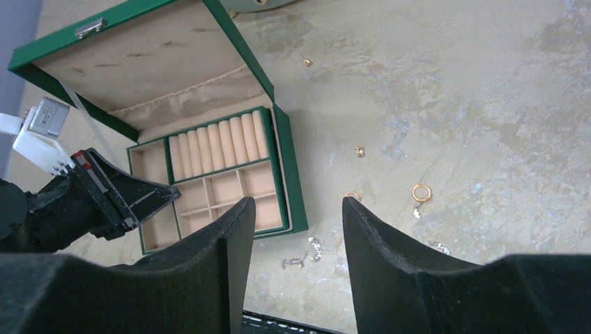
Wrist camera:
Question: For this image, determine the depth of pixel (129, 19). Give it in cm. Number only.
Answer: 27.0

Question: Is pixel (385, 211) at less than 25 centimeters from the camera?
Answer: No

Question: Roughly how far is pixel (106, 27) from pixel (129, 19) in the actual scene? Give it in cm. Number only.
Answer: 2.4

